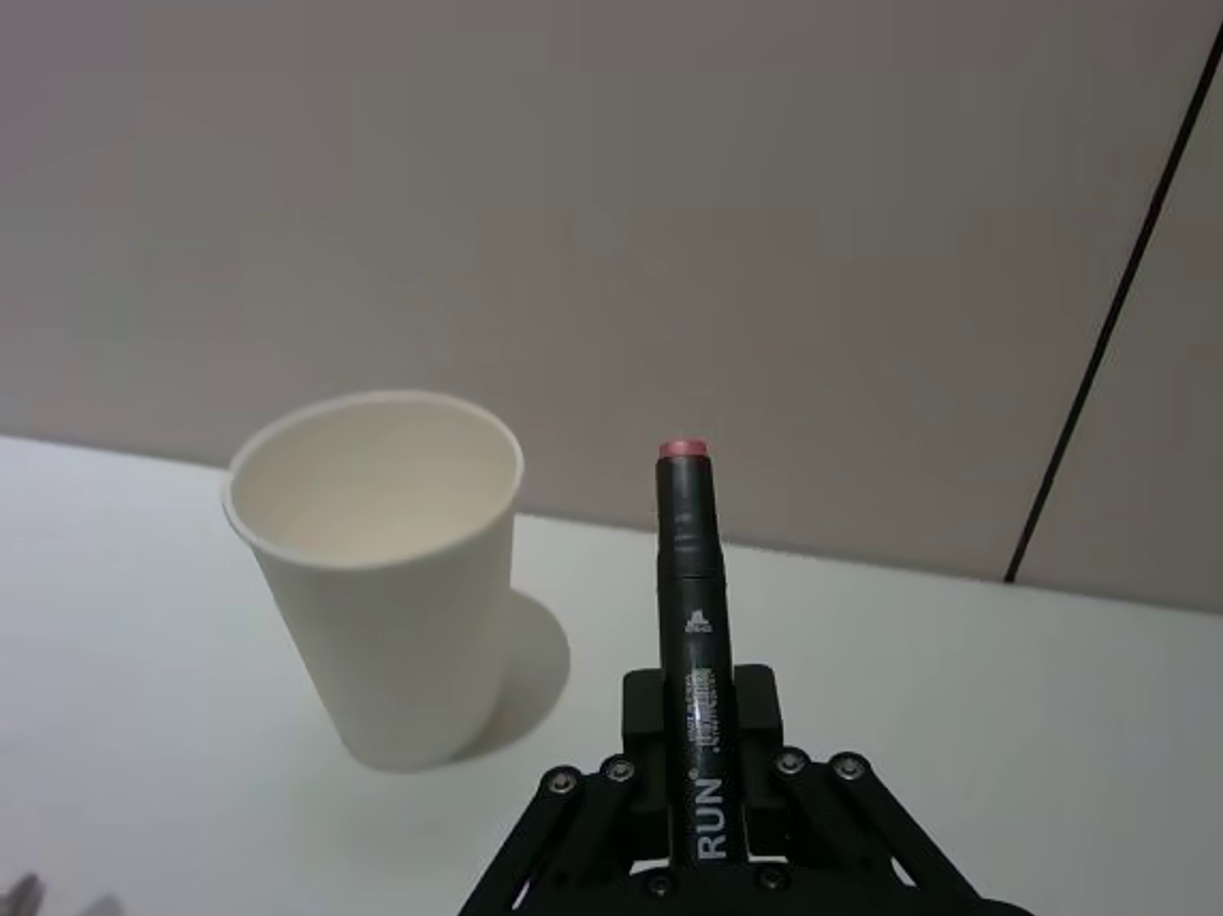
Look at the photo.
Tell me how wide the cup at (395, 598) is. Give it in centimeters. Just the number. 7.8
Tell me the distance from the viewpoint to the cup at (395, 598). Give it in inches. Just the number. 9.3
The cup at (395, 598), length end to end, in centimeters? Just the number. 12.5
